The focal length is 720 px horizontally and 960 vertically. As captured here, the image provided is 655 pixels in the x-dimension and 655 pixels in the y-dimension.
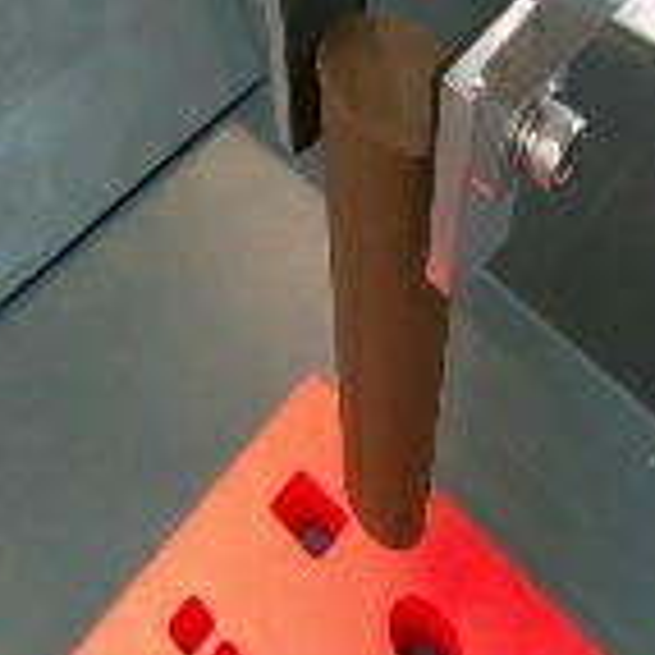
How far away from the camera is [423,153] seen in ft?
0.43

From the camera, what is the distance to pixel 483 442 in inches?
16.87

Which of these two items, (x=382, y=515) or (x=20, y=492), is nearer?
(x=382, y=515)

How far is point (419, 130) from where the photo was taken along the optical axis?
0.13m

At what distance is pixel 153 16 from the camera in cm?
55.7

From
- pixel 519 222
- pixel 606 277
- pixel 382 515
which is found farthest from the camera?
pixel 519 222

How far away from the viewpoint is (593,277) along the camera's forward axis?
1.389 ft

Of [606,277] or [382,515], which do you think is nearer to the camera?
[382,515]

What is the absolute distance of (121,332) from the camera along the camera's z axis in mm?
489

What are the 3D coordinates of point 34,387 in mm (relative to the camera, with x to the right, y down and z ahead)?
(-193, 29, 475)

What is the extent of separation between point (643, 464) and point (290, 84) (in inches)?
13.50

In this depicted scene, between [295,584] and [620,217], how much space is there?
23.3cm

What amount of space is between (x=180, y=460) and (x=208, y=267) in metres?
0.12

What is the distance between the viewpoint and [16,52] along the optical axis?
1.685 feet

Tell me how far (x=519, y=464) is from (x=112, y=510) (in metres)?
0.24

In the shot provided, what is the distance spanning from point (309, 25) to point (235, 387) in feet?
1.09

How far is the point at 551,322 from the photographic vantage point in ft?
1.51

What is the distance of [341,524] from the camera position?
372mm

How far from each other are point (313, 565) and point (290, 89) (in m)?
0.24

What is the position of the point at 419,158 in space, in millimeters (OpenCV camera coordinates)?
(17, -23, 130)

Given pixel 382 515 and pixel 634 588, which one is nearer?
pixel 382 515

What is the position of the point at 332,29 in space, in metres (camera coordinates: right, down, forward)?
(0.001, -0.044, 0.142)

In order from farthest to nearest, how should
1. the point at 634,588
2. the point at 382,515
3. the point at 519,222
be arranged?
1. the point at 519,222
2. the point at 634,588
3. the point at 382,515
